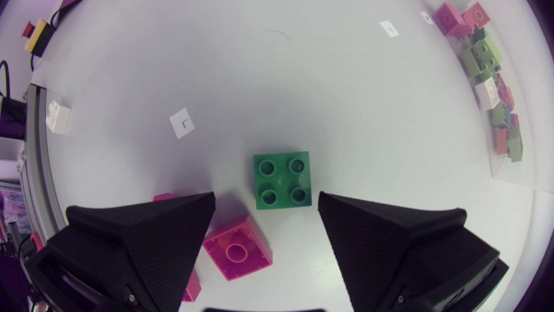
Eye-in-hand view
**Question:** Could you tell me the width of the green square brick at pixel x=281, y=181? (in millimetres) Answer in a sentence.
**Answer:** The true width of the green square brick at pixel x=281, y=181 is 31 mm.

